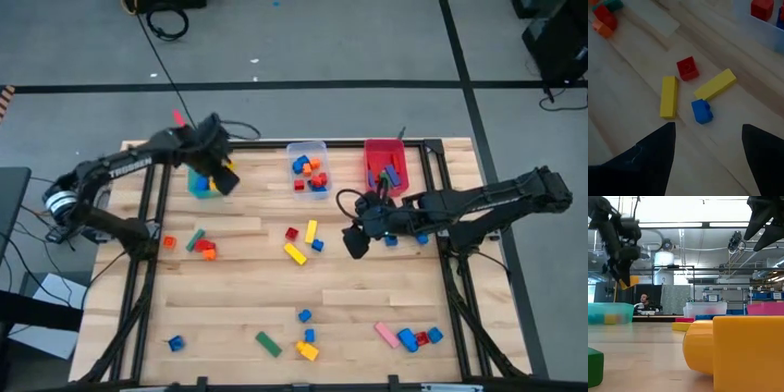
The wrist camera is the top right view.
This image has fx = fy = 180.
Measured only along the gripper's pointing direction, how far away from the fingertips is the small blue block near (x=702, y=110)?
5.9 in
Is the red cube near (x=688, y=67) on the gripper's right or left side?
left
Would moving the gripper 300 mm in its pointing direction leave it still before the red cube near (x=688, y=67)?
no
